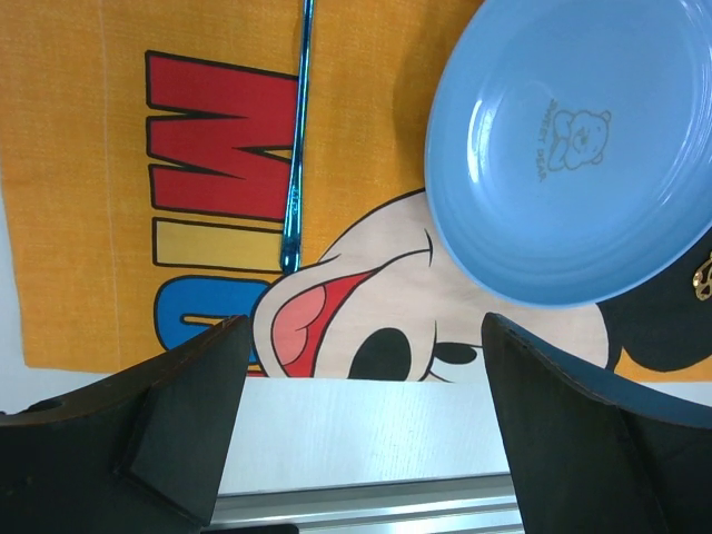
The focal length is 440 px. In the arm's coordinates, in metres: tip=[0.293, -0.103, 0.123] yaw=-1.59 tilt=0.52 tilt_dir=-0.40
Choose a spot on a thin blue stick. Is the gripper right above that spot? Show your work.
Thin blue stick: pixel (290, 256)
Where the gripper would land: (327, 231)
Offset right in the picture ≈ -0.022 m
Offset up in the picture ≈ -0.013 m
Picture right, in the arm's axes = (cos(yaw), sin(yaw)) = (cos(-1.59), sin(-1.59)) = (-0.019, -1.000)
Picture up, in the arm's axes = (-sin(yaw), cos(yaw)) = (1.000, -0.019)
Move = offset right × picture right + offset up × picture up = -0.022 × (-0.019, -1.000) + (-0.013) × (1.000, -0.019) = (-0.013, 0.022) m
Goal = tip + move = (0.293, -0.103) + (-0.013, 0.022) = (0.280, -0.081) m
Length of the move = √((-0.013)² + 0.022²) = 0.026 m
Lined up (within 0.02 m)? 0.026 ≥ 0.02, so no
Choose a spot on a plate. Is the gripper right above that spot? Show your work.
Plate: pixel (570, 150)
Where the gripper would land: (327, 231)
Offset right in the picture ≈ 0.141 m
Offset up in the picture ≈ 0.041 m
Picture right, in the arm's axes = (cos(yaw), sin(yaw)) = (cos(-1.59), sin(-1.59)) = (-0.019, -1.000)
Picture up, in the arm's axes = (-sin(yaw), cos(yaw)) = (1.000, -0.019)
Move = offset right × picture right + offset up × picture up = 0.141 × (-0.019, -1.000) + 0.041 × (1.000, -0.019) = (0.038, -0.142) m
Goal = tip + move = (0.293, -0.103) + (0.038, -0.142) = (0.331, -0.245) m
Length of the move = √(0.038² + (-0.142)²) = 0.147 m
Lined up (within 0.02 m)? 0.147 ≥ 0.02, so no
